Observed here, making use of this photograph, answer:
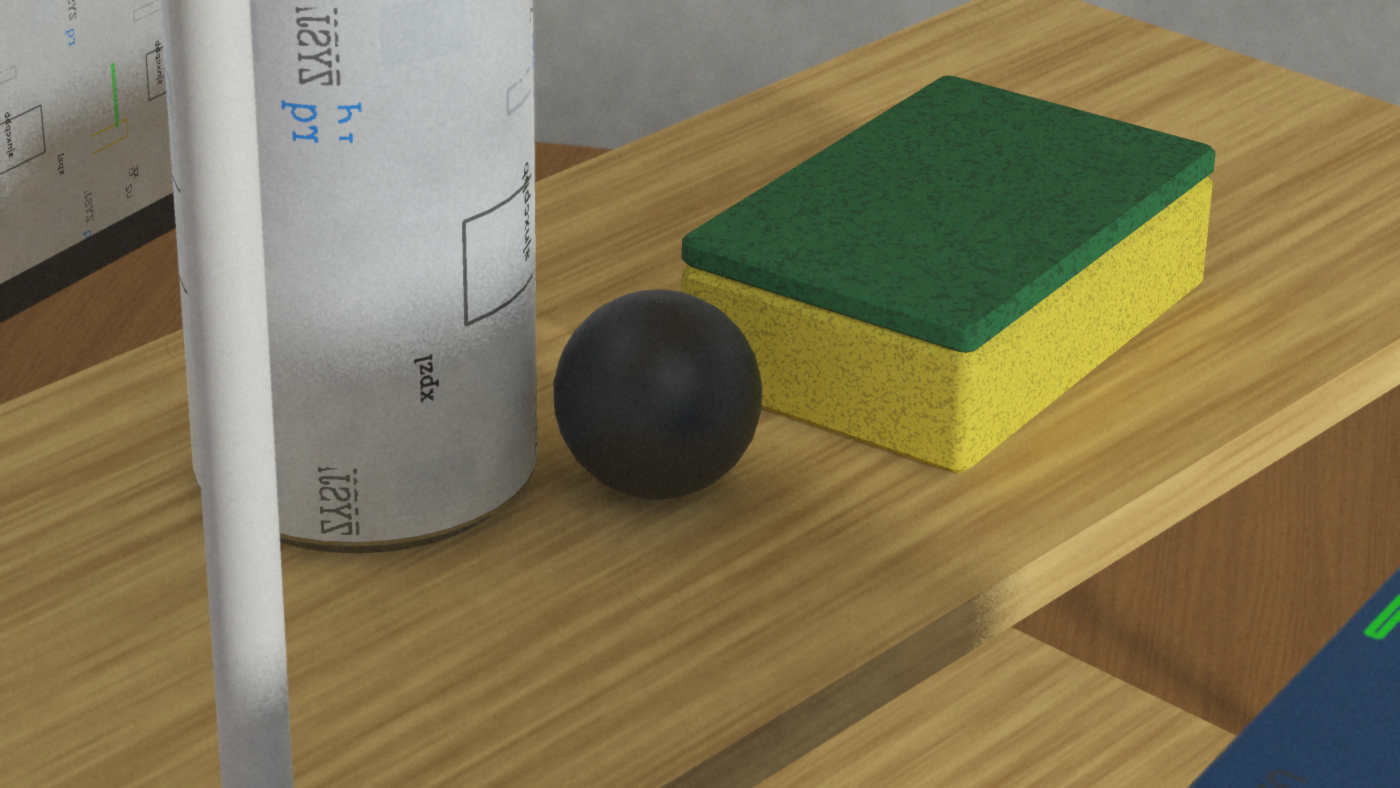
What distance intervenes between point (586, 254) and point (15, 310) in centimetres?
19.7

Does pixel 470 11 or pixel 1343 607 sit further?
pixel 1343 607

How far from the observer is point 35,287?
835mm

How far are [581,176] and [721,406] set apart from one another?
162 mm

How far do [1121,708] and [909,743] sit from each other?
64 millimetres

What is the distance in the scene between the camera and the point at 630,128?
2908 mm

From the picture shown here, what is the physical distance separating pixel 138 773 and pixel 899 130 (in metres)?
0.238

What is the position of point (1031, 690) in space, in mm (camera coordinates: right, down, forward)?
(95, 85, 915)

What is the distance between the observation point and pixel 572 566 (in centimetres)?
59.2

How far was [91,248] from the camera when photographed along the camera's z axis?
2.790 ft

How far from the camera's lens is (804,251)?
634 millimetres

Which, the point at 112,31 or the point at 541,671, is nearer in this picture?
the point at 541,671

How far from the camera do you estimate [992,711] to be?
0.905m

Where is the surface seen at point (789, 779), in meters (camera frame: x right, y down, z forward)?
(0.024, 0.105, 0.875)

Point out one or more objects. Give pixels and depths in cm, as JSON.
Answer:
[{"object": "ball", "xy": [657, 394], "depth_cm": 58.9}]

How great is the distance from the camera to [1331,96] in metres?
0.791

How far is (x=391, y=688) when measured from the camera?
1.823 feet

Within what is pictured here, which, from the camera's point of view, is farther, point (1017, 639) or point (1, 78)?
point (1017, 639)
